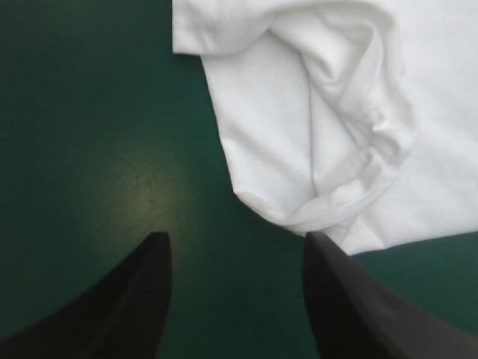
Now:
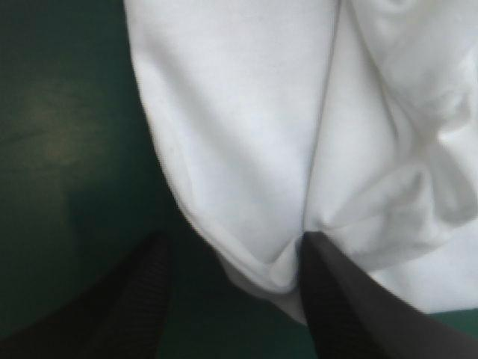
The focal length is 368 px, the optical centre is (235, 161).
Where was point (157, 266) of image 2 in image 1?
on the gripper
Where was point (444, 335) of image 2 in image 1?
on the gripper
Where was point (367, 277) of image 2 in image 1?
on the gripper
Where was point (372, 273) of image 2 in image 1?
[364, 226]
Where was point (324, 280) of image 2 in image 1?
on the gripper
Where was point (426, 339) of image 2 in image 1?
on the gripper
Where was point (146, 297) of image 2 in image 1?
on the gripper
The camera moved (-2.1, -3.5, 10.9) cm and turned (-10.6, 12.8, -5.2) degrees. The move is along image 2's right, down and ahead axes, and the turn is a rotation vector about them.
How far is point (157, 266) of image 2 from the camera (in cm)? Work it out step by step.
Match in image 1: it moves with the camera, so can't triangulate
Estimated depth ≈ 10.0 cm
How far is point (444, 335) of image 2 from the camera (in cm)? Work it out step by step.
Match in image 1: it moves with the camera, so can't triangulate
Estimated depth ≈ 6.5 cm
